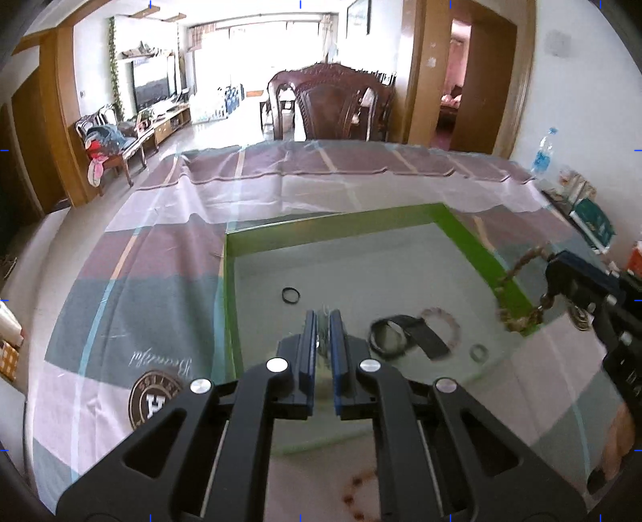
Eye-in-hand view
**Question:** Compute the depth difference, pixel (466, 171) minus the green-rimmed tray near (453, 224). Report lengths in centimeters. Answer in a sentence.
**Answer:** Pixel (466, 171) is farther from the camera than the green-rimmed tray near (453, 224) by 29.4 centimetres.

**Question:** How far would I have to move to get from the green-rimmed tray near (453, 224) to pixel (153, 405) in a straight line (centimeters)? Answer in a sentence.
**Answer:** The actual distance between the green-rimmed tray near (453, 224) and pixel (153, 405) is close to 40.1 centimetres.

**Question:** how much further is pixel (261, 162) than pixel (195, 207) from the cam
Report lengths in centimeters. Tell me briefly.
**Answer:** The range offset of pixel (261, 162) beyond pixel (195, 207) is 14.3 centimetres.

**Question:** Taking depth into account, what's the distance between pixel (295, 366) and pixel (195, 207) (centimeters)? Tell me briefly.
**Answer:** The 3D distance between pixel (295, 366) and pixel (195, 207) comes to 38.9 centimetres.

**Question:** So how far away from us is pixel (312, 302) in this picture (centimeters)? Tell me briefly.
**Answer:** Along the camera's viewing axis, pixel (312, 302) is 26.6 centimetres out.

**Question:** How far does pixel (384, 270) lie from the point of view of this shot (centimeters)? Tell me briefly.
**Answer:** Pixel (384, 270) is at a depth of 30.3 centimetres.

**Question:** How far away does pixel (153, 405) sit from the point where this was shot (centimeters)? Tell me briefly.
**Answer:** The camera depth at pixel (153, 405) is 16.4 centimetres.

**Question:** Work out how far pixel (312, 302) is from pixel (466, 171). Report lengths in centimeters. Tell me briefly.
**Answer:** As the crow flies, pixel (312, 302) to pixel (466, 171) is 59.5 centimetres.

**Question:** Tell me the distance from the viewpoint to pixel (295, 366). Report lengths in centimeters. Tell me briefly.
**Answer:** Pixel (295, 366) sits 8.4 centimetres from the camera.

